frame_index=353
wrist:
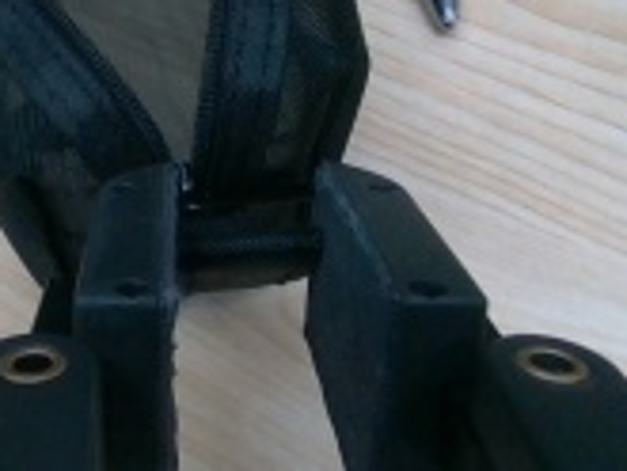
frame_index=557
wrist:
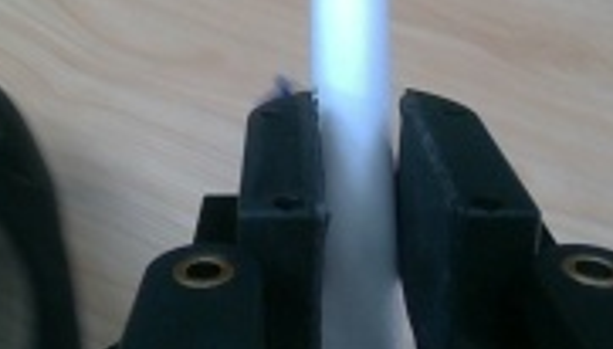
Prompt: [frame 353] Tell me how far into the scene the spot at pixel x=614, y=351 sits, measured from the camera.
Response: 0.183 metres

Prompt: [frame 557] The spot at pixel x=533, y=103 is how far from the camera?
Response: 0.279 metres

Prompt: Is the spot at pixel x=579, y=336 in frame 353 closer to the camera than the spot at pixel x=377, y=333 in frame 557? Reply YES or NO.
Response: NO

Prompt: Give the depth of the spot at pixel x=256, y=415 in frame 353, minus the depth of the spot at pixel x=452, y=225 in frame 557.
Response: 0.091 metres

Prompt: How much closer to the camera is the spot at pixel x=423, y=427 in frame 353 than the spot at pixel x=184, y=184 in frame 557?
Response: 0.187 metres

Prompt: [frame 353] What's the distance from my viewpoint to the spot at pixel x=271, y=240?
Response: 0.100 metres

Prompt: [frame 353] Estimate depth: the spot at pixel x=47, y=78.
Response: 0.109 metres

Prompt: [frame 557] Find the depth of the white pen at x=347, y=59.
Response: 0.100 metres

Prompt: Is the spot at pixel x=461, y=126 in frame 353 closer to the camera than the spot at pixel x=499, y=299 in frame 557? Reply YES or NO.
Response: NO

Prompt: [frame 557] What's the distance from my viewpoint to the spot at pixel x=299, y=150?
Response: 0.087 metres

